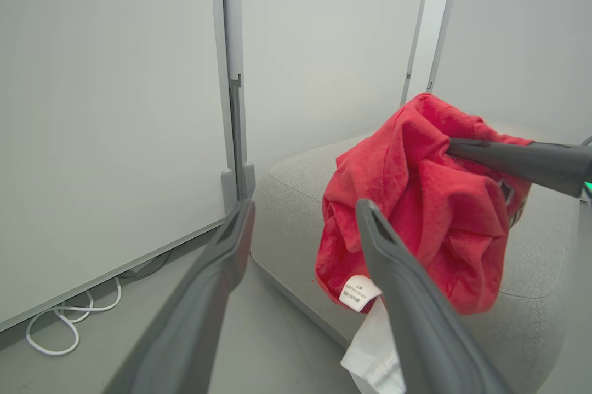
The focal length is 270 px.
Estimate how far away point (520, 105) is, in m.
1.181
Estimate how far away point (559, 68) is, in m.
1.051
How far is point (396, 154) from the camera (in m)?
0.171
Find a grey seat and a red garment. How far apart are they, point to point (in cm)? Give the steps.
Grey seat: pixel (519, 330), depth ≈ 28.9 cm
Red garment: pixel (437, 193), depth ≈ 15.4 cm
Gap across the image ≈ 22.3 cm
Depth gap = 28.9 - 15.4 = 13.5 cm
Distance = √(gap across the image² + depth gap²) = √(22.3² + 13.5²) = 26.1 cm
